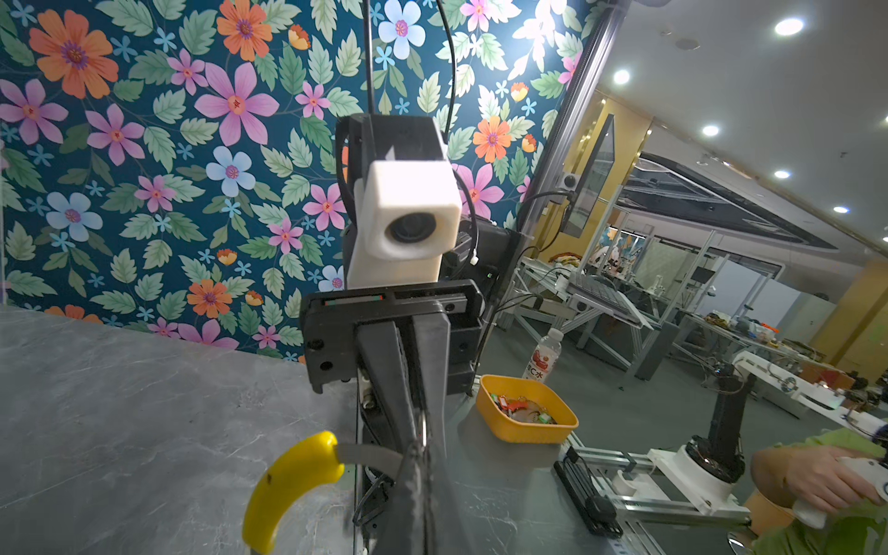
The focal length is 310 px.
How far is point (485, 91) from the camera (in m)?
0.66
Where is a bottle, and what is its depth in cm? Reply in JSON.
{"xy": [547, 351], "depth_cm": 90.9}
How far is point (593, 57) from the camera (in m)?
0.65
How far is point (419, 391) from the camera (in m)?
0.14
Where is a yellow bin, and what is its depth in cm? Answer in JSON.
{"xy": [516, 432], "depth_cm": 69.2}
